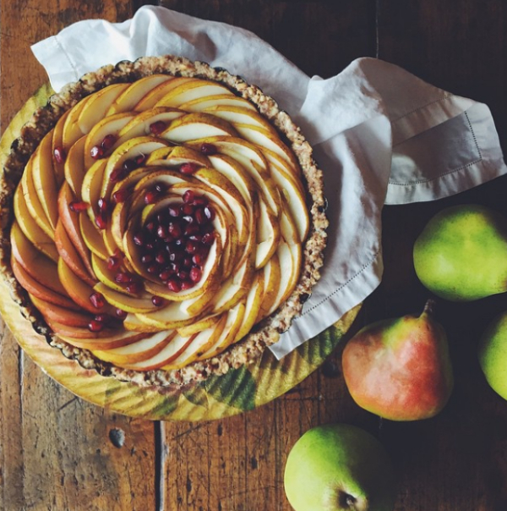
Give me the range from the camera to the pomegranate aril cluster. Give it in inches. Approx. 26.6 inches
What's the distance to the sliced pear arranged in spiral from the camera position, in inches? Approx. 26.8 inches
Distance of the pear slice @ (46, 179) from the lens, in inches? Approx. 25.3 inches
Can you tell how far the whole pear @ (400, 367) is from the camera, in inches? Approx. 27.2 inches
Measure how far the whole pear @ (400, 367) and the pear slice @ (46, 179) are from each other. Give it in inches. Approx. 11.3 inches
